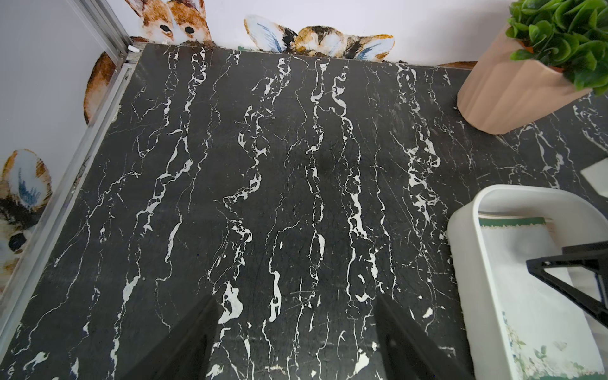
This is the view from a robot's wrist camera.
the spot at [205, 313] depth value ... 3.2 in
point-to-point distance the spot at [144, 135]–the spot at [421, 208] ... 17.0 in
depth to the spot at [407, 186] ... 12.6 in
